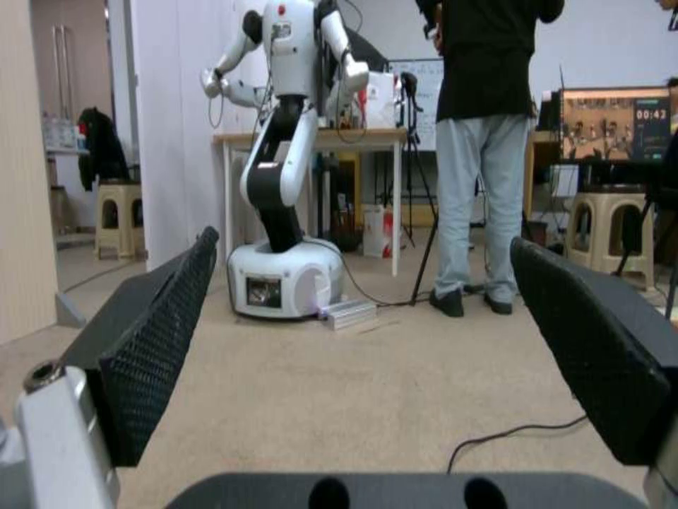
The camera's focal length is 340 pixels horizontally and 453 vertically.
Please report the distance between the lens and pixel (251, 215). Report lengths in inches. About 109.7 inches
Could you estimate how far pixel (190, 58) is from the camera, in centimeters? About 211.6 centimeters
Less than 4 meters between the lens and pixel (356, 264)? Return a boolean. True
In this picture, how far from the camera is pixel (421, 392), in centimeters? About 99.2 centimeters
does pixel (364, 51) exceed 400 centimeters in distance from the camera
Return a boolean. False
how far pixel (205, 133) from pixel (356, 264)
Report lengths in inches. About 47.3 inches
